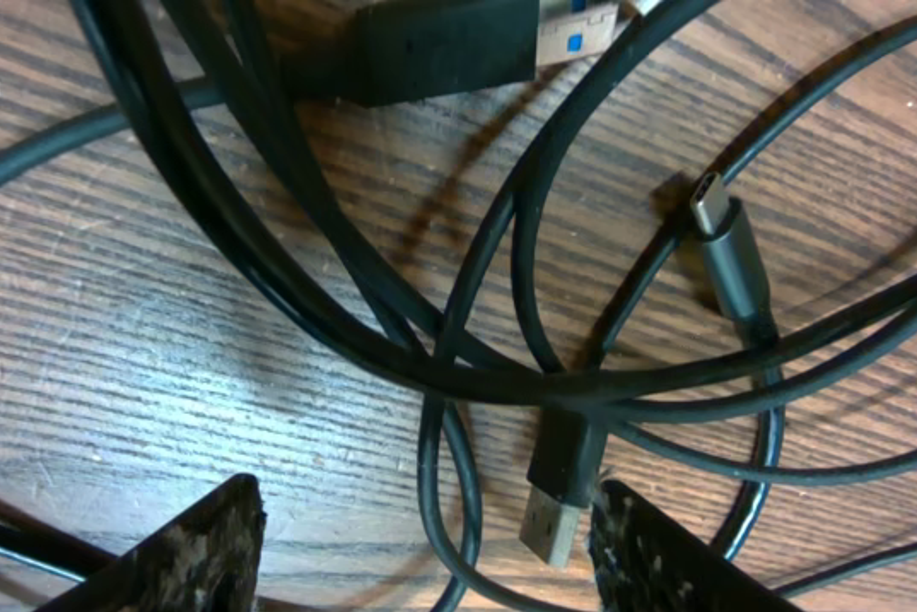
Of the silver-tipped plug at x=564, y=488 and the blue-tongued plug at x=449, y=43, the object located farther from the end-effector's fingertips is the blue-tongued plug.
The translation of the grey plug at x=728, y=248 that puts it where the blue-tongued plug at x=449, y=43 is, in camera coordinates, is 1.9 inches left, 1.1 inches up and 0.7 inches back.
